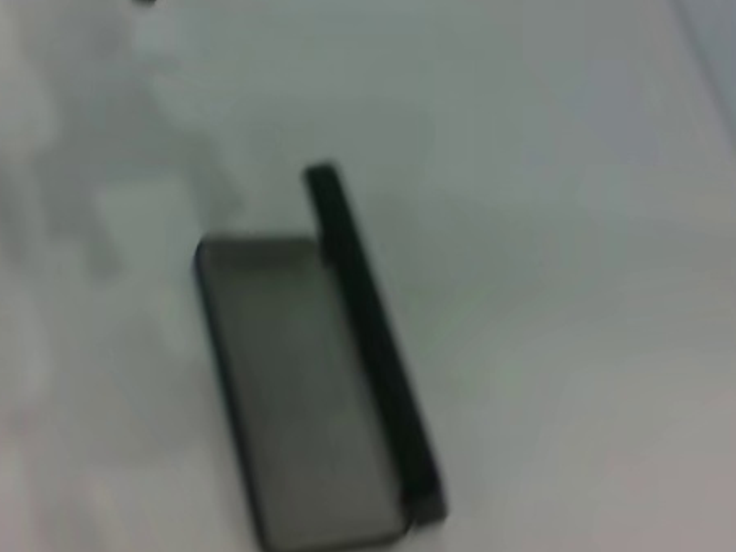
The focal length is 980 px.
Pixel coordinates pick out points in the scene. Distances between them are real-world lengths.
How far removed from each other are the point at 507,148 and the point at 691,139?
0.442 ft

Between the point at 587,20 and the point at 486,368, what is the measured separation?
0.292 meters

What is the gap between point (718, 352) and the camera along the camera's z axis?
0.574 metres

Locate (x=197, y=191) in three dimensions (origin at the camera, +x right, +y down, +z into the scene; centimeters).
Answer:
(-8.7, -4.3, 49.7)

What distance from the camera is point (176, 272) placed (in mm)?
467

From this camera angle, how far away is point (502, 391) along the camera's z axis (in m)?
0.502

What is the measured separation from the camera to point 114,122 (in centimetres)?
50.4

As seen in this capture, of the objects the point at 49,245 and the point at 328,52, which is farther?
the point at 328,52

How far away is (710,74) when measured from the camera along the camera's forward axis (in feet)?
2.215

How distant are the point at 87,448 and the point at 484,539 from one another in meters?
0.183

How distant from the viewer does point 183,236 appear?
479 millimetres

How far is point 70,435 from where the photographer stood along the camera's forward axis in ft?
1.346

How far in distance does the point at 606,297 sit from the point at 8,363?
1.059ft

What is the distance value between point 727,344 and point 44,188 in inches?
15.19

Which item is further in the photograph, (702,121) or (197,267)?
(702,121)

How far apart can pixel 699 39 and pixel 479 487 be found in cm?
38.5

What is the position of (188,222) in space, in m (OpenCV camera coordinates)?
(-0.089, -0.027, 0.484)

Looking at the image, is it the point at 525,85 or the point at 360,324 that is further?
the point at 525,85

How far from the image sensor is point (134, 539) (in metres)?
0.400

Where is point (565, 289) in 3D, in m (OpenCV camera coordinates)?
(0.110, 0.007, 0.554)

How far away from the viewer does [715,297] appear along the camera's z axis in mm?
595
